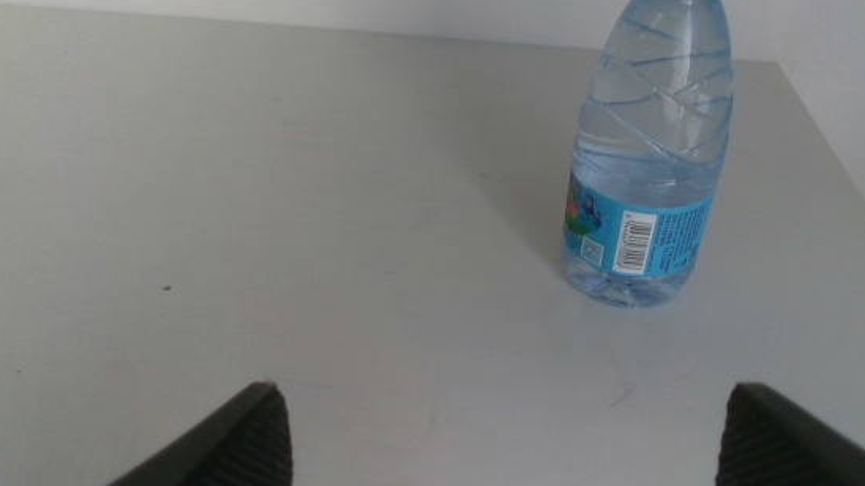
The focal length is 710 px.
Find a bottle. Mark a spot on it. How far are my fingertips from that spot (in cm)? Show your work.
Where the fingertips would meet: at (505, 436), depth ≈ 11.9 cm
Bottle: at (655, 111), depth ≈ 27.8 cm
Ahead = object depth - fingertip depth = 27.8 - 11.9 = 15.9 cm
Right of the fingertips ≈ 6.8 cm
Down from the fingertips ≈ -8.4 cm
Straight-line distance = √(ahead² + right² + down²) = √(15.9² + 6.8² + (-8.4)²) = 19.2 cm
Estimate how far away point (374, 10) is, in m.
0.61
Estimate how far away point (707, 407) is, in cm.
29.3
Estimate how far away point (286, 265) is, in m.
0.36
